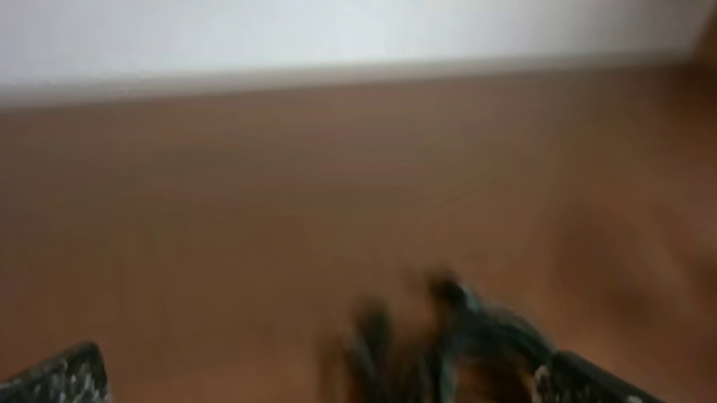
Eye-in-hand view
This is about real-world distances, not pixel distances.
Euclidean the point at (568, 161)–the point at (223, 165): 38.5 cm.
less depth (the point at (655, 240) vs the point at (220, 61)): The point at (655, 240).
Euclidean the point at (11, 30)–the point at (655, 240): 68.2 cm.
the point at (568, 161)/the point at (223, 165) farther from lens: The point at (568, 161).
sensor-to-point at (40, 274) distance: 31.1 cm.
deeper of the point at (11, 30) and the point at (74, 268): The point at (11, 30).
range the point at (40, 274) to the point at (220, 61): 35.8 cm.
